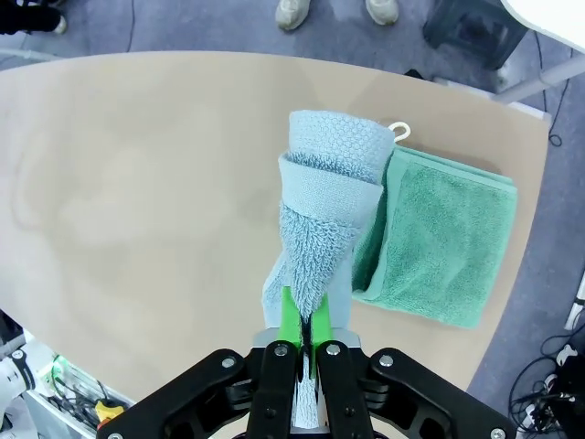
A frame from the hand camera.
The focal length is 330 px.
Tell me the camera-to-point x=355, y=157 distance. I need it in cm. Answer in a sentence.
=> Seen from the camera, point x=355, y=157 lies at a depth of 12.6 cm.
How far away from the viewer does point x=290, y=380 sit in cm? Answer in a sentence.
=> Point x=290, y=380 is at a depth of 9.1 cm.
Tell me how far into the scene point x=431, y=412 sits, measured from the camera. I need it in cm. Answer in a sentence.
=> The camera is separated from point x=431, y=412 by 8.0 cm.
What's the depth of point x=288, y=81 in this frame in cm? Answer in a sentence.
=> The depth of point x=288, y=81 is 36.0 cm.
